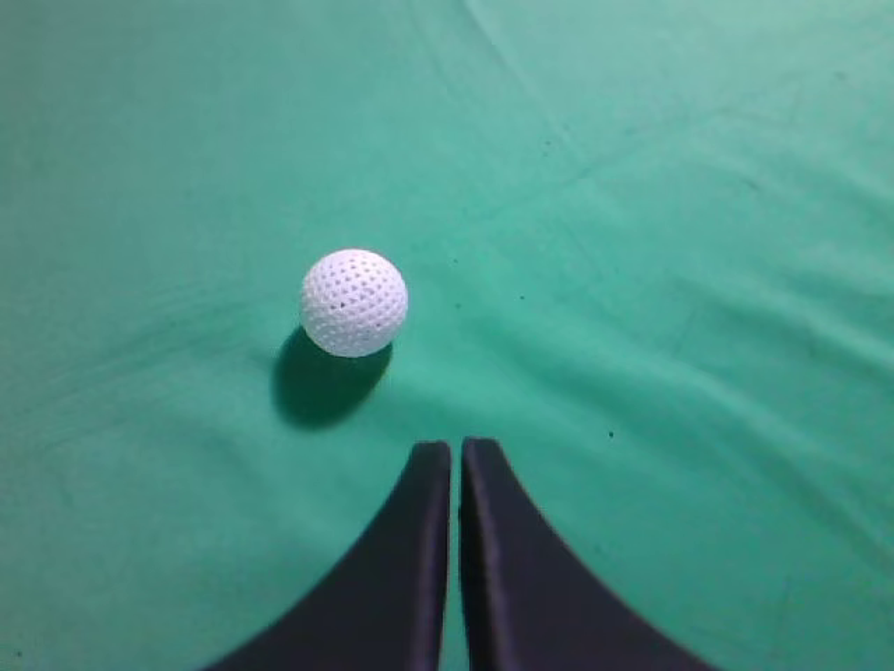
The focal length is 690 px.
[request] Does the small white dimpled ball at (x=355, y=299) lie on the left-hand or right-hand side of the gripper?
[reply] left
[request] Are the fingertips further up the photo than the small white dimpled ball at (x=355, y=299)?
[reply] no
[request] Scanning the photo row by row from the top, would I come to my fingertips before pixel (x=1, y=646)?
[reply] yes
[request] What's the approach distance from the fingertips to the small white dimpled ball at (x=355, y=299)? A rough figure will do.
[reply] 12 cm
